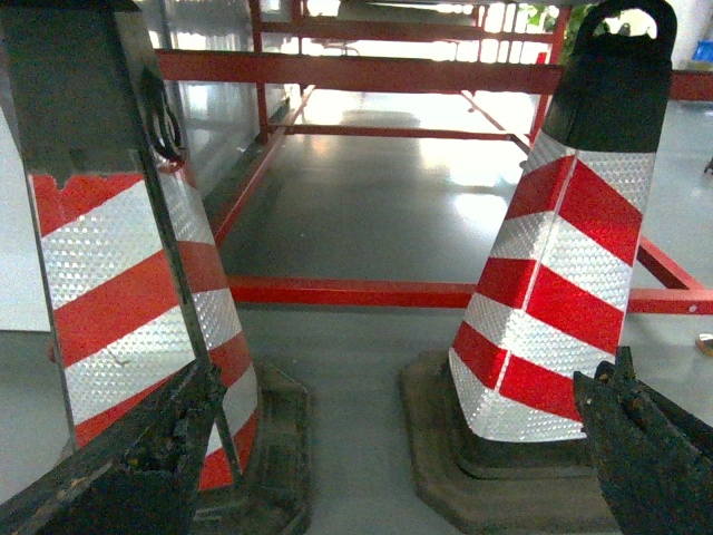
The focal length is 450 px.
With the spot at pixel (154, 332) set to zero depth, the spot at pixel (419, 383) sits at 38 centimetres.
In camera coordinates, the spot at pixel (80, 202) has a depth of 40 centimetres.
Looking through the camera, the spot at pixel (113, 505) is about 7 centimetres away.
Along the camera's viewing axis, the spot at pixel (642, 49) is 46 centimetres out.
